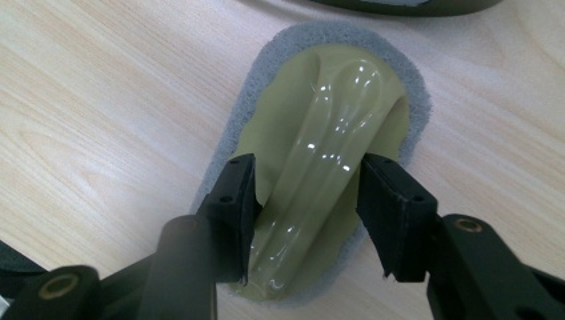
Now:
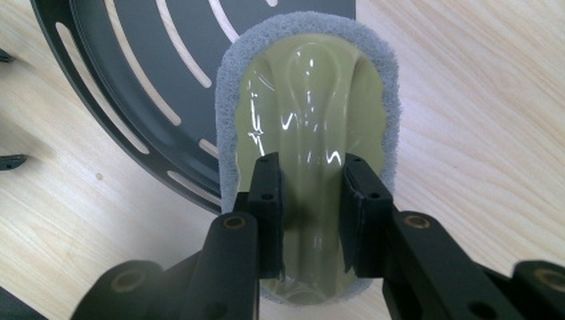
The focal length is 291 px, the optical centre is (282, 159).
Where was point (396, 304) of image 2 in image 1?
on the gripper
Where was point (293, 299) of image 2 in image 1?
moved
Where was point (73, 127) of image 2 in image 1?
out of view
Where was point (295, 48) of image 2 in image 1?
moved
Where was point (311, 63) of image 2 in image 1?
moved
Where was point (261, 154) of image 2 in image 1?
moved
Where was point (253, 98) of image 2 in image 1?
moved
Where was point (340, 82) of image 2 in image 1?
moved
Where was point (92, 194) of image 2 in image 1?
[45, 18]
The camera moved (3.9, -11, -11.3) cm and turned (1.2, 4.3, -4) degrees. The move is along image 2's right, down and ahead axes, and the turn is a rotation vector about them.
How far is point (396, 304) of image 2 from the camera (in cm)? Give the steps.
In image 1: it moves with the camera, so can't triangulate
Estimated depth ~ 6.8 cm
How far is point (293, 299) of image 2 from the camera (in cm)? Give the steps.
In image 1: it moved, so can't triangulate
Estimated depth ~ 9.8 cm
